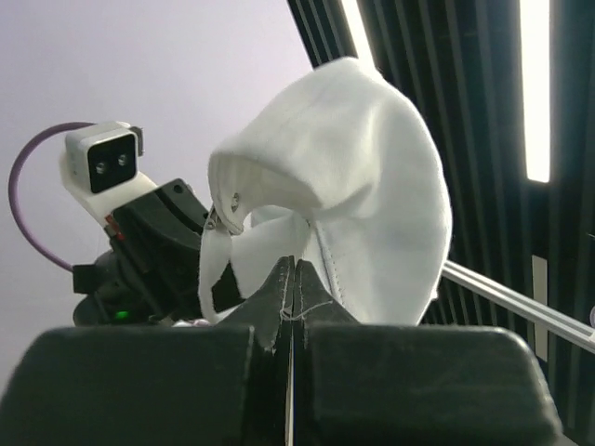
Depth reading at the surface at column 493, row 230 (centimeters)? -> 250 centimetres
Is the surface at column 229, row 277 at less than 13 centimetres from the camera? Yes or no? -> no
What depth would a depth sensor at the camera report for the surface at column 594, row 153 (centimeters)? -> 162 centimetres
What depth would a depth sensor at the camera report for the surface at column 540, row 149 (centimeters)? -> 178 centimetres
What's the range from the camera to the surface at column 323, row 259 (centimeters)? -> 17 centimetres
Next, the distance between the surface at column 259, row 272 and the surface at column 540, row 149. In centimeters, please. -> 203 centimetres
